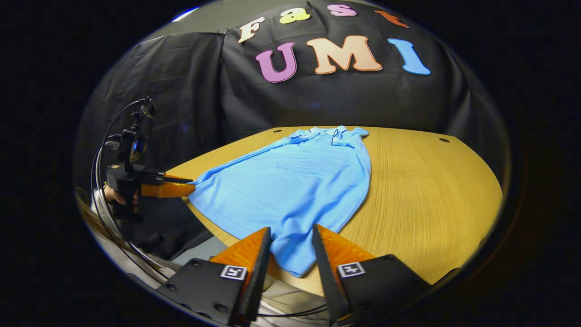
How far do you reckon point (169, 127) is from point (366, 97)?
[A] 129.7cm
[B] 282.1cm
A

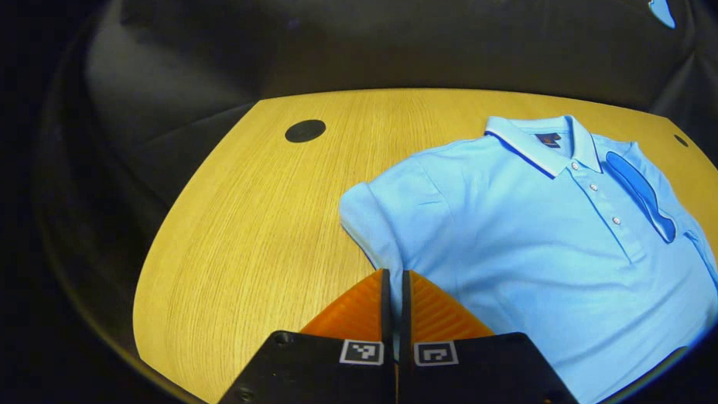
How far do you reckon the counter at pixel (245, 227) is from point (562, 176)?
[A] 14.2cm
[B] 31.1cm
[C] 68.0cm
B

